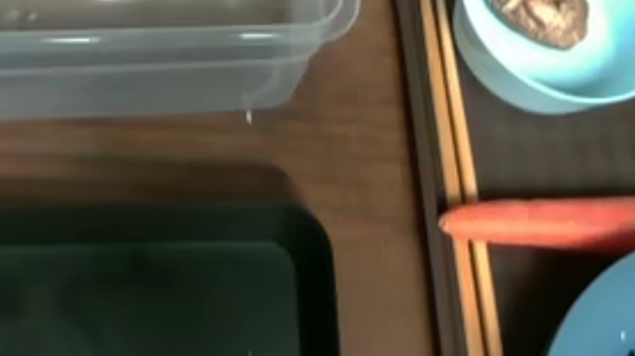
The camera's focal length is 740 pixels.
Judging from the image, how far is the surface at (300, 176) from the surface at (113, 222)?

~9.7 centimeters

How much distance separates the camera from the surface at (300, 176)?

37.9 centimeters.

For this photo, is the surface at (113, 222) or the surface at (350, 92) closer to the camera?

The surface at (113, 222).

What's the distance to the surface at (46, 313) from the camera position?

That's 33.4 centimeters.

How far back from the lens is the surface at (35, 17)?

I'd estimate 37.7 centimeters.

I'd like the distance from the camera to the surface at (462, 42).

It's about 39.7 centimeters away.

